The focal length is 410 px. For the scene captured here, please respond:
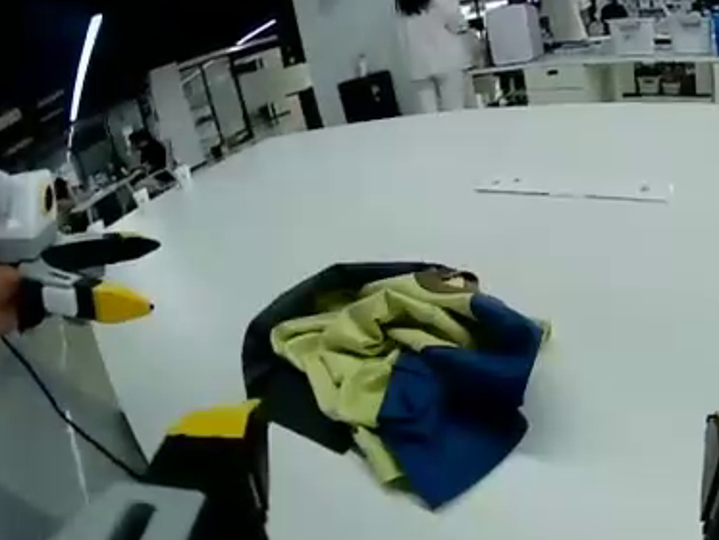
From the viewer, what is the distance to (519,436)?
0.233 m

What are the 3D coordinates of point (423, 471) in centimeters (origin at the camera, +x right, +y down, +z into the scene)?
(3.2, 12.5, 22.8)

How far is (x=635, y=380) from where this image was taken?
228 millimetres

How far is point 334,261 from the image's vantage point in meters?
0.547

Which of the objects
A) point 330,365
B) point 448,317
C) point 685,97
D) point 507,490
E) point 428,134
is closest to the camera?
point 507,490

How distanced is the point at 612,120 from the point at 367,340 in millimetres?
777

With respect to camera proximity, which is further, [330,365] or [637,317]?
[330,365]

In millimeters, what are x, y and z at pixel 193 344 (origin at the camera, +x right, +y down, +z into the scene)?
(-213, 94, 479)

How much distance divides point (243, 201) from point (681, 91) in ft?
15.388

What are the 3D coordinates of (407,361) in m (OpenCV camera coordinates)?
(0.034, 0.068, 0.296)

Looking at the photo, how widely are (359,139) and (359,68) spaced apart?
189.8 centimetres

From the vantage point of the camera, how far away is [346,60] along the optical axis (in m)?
2.929

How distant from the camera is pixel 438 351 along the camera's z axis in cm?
27.9

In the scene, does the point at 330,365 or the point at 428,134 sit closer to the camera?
the point at 330,365

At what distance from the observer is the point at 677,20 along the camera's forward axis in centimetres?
139.3

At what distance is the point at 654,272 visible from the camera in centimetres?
30.5

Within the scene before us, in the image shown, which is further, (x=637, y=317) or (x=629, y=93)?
(x=629, y=93)

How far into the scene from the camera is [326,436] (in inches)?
11.65

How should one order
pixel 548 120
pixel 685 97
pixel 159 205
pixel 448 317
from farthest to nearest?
pixel 685 97
pixel 159 205
pixel 548 120
pixel 448 317

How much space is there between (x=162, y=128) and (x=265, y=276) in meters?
6.278

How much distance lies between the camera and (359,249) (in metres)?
0.553

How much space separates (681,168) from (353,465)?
0.589 m

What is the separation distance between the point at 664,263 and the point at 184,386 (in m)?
0.514
